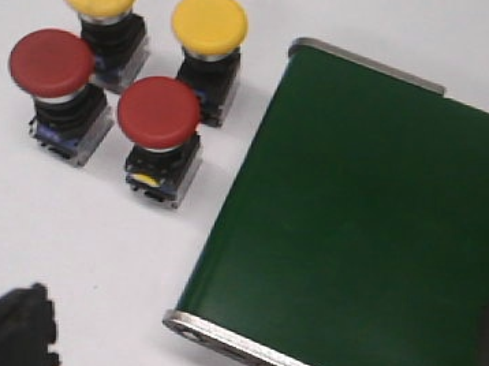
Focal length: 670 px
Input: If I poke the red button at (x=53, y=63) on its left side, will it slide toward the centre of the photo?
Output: yes
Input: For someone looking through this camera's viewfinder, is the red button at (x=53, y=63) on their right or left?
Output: left
